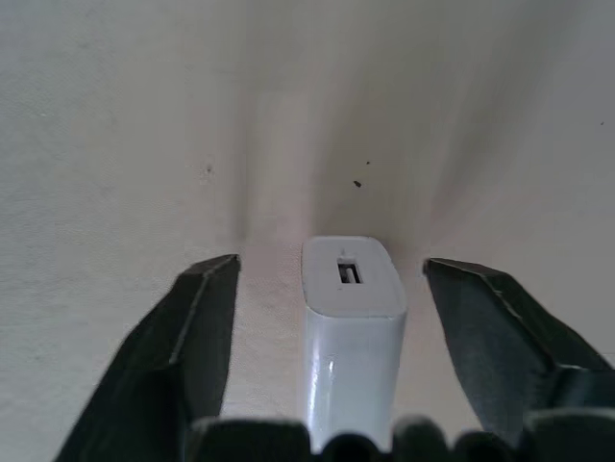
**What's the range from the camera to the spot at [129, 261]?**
~4.5 inches

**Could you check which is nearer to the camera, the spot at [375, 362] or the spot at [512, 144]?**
The spot at [375, 362]

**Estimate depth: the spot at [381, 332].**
~3.3 inches

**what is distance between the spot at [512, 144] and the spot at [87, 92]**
~4.5 inches

